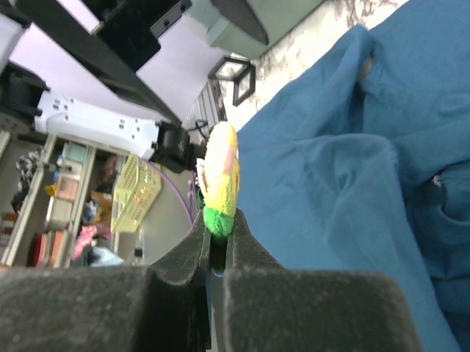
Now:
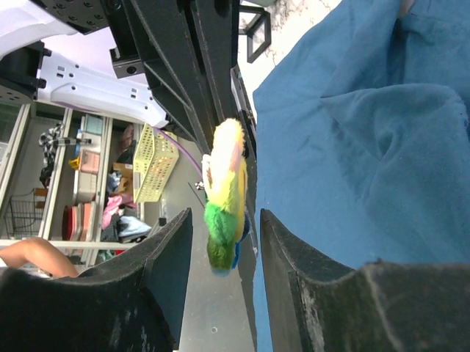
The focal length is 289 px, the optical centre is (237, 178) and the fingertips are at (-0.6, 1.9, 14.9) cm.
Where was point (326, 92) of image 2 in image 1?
[297, 135]
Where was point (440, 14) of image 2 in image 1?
[389, 82]
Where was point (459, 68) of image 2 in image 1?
[404, 125]
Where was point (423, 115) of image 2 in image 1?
[369, 158]
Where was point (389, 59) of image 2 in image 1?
[351, 114]
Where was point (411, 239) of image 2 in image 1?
[365, 265]
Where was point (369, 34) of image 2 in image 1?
[333, 92]
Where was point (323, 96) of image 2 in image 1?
[294, 139]
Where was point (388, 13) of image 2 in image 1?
[348, 78]
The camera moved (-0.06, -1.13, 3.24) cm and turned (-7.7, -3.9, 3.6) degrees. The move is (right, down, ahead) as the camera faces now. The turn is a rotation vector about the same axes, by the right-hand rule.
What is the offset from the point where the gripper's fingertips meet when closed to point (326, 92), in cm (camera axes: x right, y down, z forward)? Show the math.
Same point in image 1: (297, 135)
Lens distortion: small, but there's too little parallax to triangulate reliably
Depth: about 24.9 cm
Right of the camera = (x - centre x) * depth / focal length = (326 - 237) * 24.9 / 289 = 7.7 cm
Down from the camera = (y - centre y) * depth / focal length = (92 - 178) * 24.9 / 289 = -7.4 cm
Offset = (right, down, depth) - fingertips = (7.7, -7.4, 24.9) - (-0.6, 1.9, 14.9) = (8.3, -9.3, 10.0) cm
If I closed now, would that point be between the fingertips? no
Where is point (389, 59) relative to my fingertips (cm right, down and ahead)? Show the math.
Same point in image 1: (351, 114)
Lens distortion: small, but there's too little parallax to triangulate reliably
Depth: about 27.7 cm
Right of the camera: about 14.8 cm
Down from the camera: about -11.5 cm
Offset = (right, down, depth) - fingertips = (14.8, -11.5, 27.7) - (-0.6, 1.9, 14.9) = (15.4, -13.4, 12.8) cm
If I closed now, would that point be between the fingertips? no
